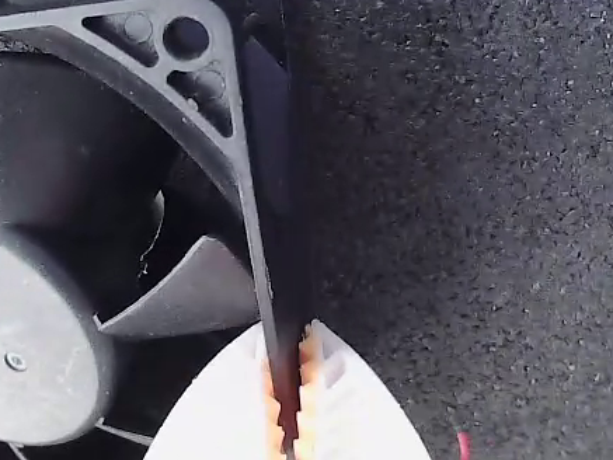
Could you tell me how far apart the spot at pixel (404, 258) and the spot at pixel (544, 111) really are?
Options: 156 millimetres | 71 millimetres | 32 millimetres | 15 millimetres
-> 32 millimetres
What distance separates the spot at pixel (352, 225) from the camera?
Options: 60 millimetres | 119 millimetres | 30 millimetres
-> 119 millimetres
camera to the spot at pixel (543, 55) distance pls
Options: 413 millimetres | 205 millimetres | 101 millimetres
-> 101 millimetres
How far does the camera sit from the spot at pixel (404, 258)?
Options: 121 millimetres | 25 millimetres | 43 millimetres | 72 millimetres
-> 121 millimetres
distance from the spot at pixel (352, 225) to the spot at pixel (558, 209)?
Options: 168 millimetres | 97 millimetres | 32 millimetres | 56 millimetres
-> 32 millimetres
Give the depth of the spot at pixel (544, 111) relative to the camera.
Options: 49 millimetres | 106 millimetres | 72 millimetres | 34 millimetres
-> 106 millimetres
